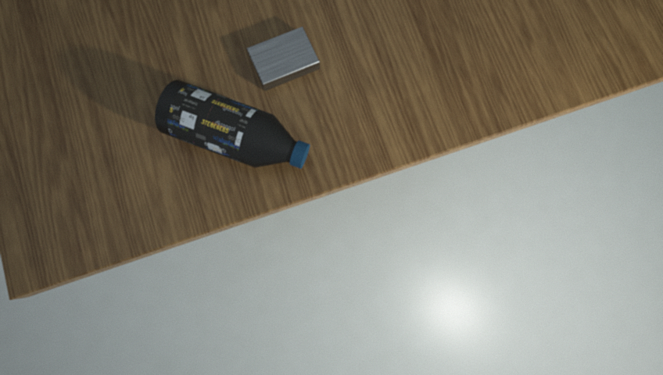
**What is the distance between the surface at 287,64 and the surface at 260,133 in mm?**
115

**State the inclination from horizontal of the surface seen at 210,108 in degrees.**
10

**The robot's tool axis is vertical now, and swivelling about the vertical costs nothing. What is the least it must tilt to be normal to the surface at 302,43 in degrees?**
0

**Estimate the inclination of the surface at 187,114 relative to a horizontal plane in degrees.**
16

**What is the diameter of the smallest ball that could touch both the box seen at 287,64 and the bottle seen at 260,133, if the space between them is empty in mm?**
38

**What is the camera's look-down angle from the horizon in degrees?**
80

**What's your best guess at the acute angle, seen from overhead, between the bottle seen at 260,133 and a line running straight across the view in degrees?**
20

